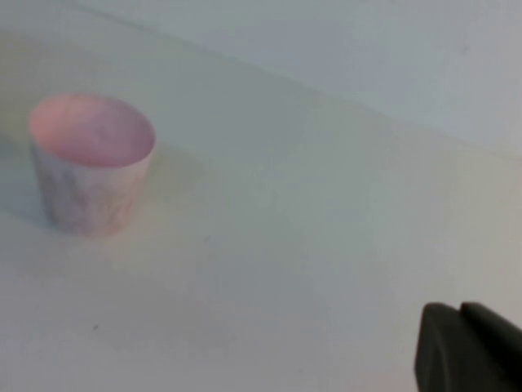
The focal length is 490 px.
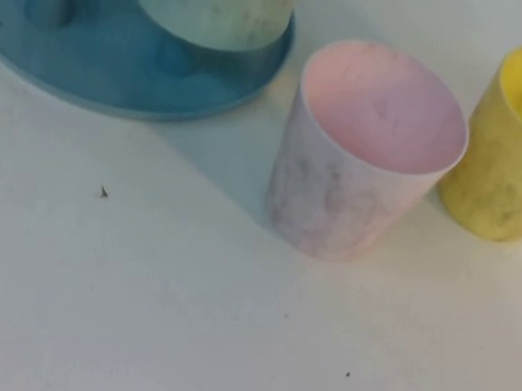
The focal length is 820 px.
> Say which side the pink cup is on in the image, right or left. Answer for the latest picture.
right
